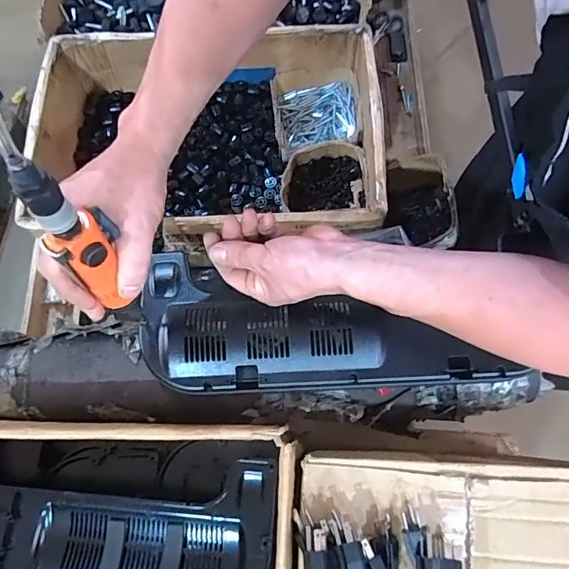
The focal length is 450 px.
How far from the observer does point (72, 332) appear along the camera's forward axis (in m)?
0.585

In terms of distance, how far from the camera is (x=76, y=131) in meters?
0.801

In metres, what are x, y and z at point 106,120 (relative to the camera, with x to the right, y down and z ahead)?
(-0.324, -0.299, 0.825)

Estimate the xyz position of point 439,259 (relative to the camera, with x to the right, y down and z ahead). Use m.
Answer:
(0.144, -0.023, 0.422)

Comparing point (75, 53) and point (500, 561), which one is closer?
point (500, 561)

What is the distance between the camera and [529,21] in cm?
112.7

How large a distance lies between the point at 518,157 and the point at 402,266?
0.834 ft

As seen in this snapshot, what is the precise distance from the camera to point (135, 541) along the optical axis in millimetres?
531

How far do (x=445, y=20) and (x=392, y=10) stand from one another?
2.284 ft

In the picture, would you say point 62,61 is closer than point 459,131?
Yes

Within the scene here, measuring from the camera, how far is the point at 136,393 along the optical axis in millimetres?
551

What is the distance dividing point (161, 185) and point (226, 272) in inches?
5.00

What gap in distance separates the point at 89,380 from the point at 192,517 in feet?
0.669

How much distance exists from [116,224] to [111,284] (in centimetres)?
5.4

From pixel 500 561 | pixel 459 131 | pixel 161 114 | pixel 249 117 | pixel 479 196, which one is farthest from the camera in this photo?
pixel 459 131

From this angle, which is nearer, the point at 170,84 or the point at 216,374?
the point at 170,84

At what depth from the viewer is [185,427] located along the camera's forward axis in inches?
18.23

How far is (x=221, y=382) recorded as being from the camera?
50.1cm

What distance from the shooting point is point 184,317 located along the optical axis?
521 millimetres

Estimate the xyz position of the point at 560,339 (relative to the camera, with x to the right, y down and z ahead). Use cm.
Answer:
(22.6, 4.6, 37.2)

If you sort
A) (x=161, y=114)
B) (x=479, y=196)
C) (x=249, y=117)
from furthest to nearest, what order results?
(x=249, y=117) > (x=479, y=196) > (x=161, y=114)

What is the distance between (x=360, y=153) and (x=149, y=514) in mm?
601

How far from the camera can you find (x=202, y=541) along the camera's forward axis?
0.529 metres
